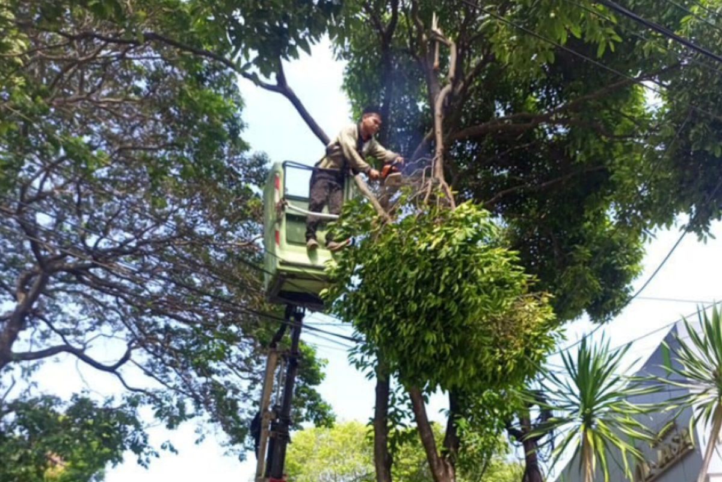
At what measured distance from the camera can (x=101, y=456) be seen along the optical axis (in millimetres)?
12805

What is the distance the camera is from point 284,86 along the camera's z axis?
732 centimetres

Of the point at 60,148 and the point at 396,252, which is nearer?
the point at 396,252

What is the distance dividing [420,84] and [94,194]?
5398mm

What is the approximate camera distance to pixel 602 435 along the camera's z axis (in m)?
6.91

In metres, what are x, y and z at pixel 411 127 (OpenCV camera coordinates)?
(0.73, -1.62, 11.05)

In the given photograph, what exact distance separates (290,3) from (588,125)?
450 centimetres

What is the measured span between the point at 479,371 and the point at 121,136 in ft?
26.9

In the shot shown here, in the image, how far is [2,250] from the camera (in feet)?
42.0

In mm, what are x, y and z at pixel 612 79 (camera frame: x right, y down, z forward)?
(2986, -1913, 9180)

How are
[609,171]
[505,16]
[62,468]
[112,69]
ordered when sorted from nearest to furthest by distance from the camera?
[505,16], [609,171], [112,69], [62,468]

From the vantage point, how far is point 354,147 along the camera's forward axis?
729cm

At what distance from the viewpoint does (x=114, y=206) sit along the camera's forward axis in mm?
12344

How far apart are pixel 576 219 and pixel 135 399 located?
26.8 ft

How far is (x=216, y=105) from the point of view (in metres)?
12.0

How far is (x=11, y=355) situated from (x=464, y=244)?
9.65m

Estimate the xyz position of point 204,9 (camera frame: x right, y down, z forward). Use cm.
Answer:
(-135, -199, 666)

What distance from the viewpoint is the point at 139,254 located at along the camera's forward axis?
12305mm

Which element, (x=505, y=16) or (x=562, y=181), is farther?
(x=562, y=181)

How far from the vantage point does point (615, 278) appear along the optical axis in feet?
38.0

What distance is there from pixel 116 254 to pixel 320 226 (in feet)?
19.1

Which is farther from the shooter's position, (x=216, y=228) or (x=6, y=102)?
(x=216, y=228)

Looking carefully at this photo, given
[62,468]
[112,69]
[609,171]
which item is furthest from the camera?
[62,468]
